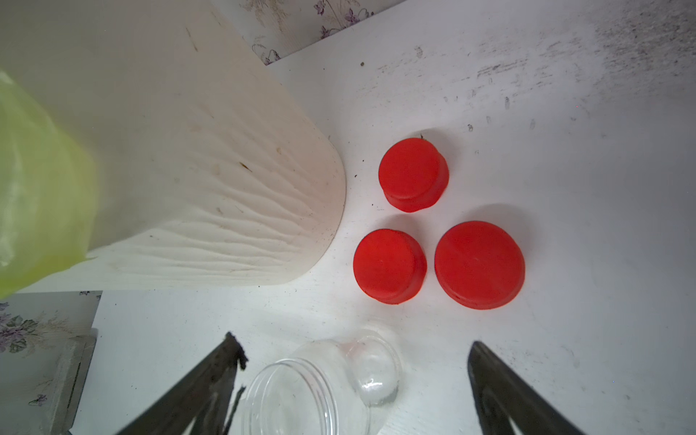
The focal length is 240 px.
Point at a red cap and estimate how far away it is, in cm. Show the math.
Pixel: (414, 173)
Endpoints: (402, 140), (424, 207)
Size in pixels = sqrt((424 - 402)^2 + (207 - 140)^2) = 71 px
Real size ≈ 7.0 cm
Distance = focal length * real size / size in pixels = 240 * 7.0 / 71 = 23.7 cm
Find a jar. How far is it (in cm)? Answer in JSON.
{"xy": [324, 392], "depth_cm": 13.6}
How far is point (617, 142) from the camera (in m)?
0.199
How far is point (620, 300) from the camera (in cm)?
17.6
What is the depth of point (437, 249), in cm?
21.5
